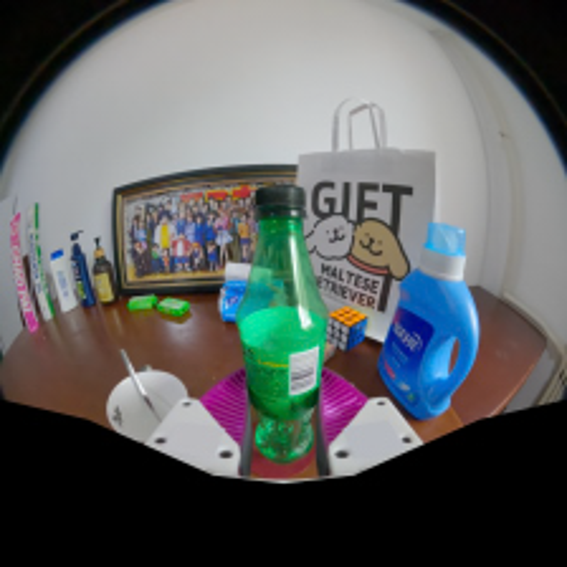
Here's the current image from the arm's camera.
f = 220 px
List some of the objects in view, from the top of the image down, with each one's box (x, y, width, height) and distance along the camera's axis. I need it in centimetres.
1. white paper gift bag: [296, 99, 139, 243]; 35.0 cm
2. framed group photo: [111, 165, 185, 129]; 57.0 cm
3. blue detergent bottle: [377, 223, 101, 197]; 20.4 cm
4. brown pump bottle: [94, 238, 25, 66]; 50.4 cm
5. small green packet: [127, 294, 30, 17]; 51.0 cm
6. small green packet: [157, 299, 33, 17]; 48.7 cm
7. rubik's cube: [327, 306, 40, 46]; 36.0 cm
8. white cup: [106, 370, 81, 73]; 15.3 cm

